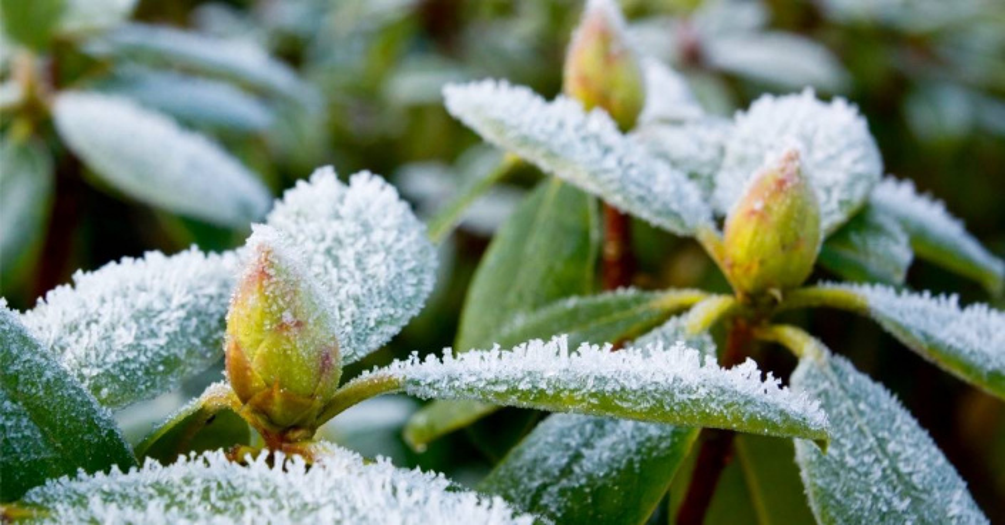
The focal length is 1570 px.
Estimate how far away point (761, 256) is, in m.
0.256
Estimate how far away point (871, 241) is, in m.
0.292
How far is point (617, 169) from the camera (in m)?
0.265
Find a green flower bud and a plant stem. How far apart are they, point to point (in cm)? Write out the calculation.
Green flower bud: at (281, 341), depth ≈ 20.7 cm
Plant stem: at (616, 248), depth ≈ 32.7 cm
Offset in the image plane ≈ 5.5 cm
Depth offset = 32.7 − 20.7 = 12.0 cm
Total distance = √(offset in the image plane² + depth offset²) = √(5.5² + 12.0²) = 13.2 cm
